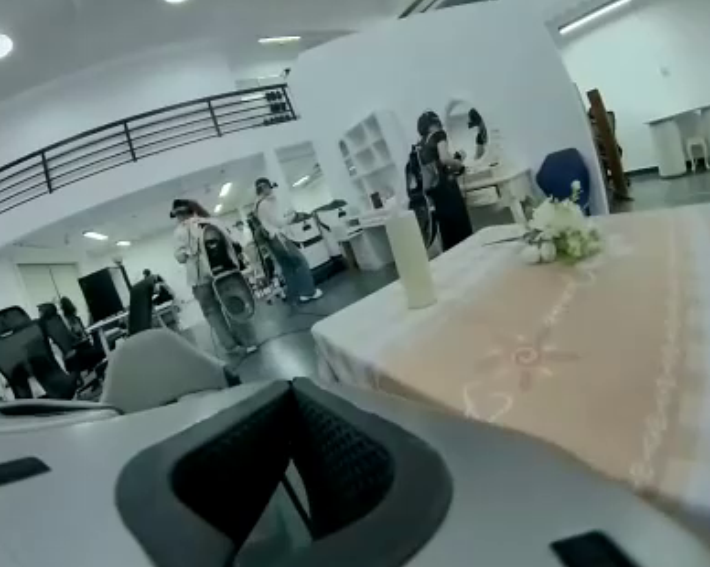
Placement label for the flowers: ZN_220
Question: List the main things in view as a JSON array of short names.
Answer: ["gripper", "table", "tablecloth", "flowers", "cylinder", "people", "backpacks", "chairs", "shelf", "mirror", "railing", "ceiling lights"]

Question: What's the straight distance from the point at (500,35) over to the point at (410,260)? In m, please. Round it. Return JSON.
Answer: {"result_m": 2.6}

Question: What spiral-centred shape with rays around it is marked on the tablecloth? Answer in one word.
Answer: Sun

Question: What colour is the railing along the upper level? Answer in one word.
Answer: Black

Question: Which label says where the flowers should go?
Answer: ZN_220

